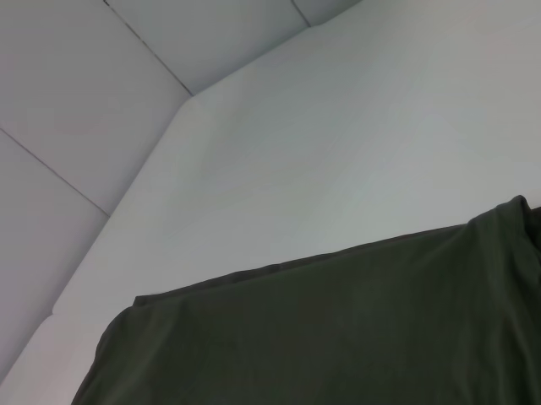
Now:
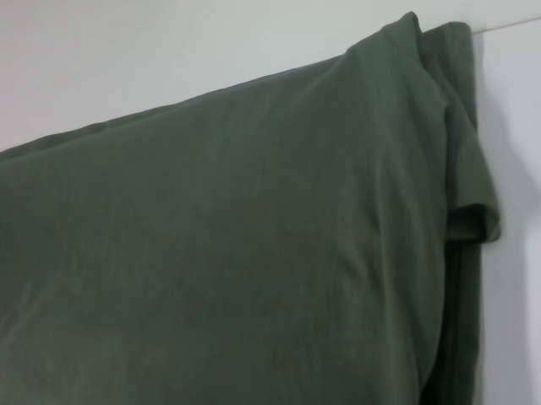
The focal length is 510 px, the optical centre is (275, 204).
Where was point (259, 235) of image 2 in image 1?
[391, 365]
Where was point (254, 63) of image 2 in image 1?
[395, 226]
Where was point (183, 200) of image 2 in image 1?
[333, 330]
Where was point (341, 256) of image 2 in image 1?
[455, 388]
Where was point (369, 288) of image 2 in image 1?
out of view
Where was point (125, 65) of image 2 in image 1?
[297, 221]
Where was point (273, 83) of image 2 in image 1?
[409, 243]
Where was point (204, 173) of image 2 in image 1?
[350, 310]
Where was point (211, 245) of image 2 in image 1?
[353, 369]
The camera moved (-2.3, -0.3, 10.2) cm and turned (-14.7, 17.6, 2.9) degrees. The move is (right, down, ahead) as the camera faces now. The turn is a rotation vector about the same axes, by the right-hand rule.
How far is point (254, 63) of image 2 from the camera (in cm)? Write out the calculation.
Match in image 1: (395, 226)
Lens distortion: small
Without the rotation = (395, 226) rotated by (14.7, -17.6, -2.9) degrees = (234, 91)
Shift in y = 91 − 63 = 28 px
Pixels from centre = 91 − 204 = -113 px
Depth = (focal length × move down − pixels from centre × move ahead) ÷ shift = (510 × (-0.3) − (-113) × 10.2) ÷ 28 = (-153 − (-1152.6)) ÷ 28 = 999.6 ÷ 28 = 35.7 cm
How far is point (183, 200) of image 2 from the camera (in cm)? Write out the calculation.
Match in image 1: (333, 330)
Lens distortion: small
Without the rotation = (333, 330) rotated by (14.7, -17.6, -2.9) degrees = (178, 197)
Shift in x = 178 − 183 = -5 px, too small to triangulate
Depth by eye ≈ 32.8 cm
